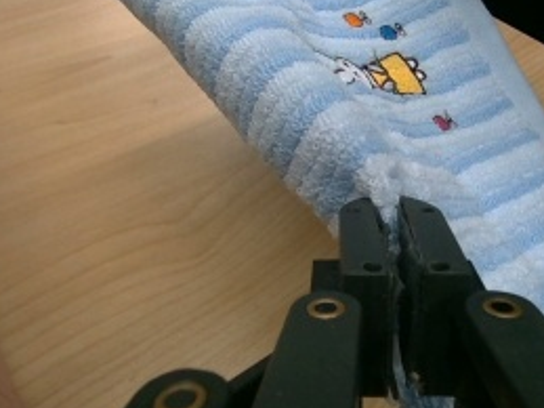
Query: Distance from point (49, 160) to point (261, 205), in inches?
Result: 4.8 inches
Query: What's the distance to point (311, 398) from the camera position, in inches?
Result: Roughly 2.1 inches.
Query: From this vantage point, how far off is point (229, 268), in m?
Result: About 0.227 metres.
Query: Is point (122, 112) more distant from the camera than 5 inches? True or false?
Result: true
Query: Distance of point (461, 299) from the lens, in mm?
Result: It's roughly 74 millimetres from the lens.
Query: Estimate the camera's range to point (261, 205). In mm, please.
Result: Around 253 millimetres.
